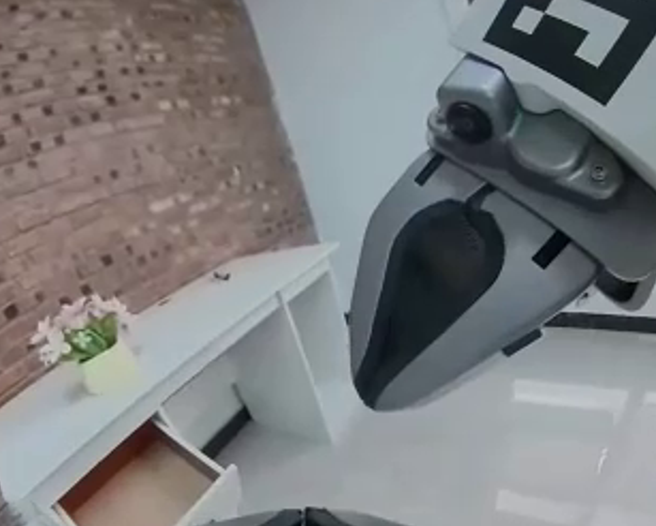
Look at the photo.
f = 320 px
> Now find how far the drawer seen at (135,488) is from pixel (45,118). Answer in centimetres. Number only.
125.9
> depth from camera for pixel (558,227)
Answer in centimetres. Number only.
10.4
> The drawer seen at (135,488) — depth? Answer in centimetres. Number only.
56.3
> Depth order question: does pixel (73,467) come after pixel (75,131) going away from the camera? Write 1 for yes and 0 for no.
0
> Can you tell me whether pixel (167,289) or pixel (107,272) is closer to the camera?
pixel (107,272)
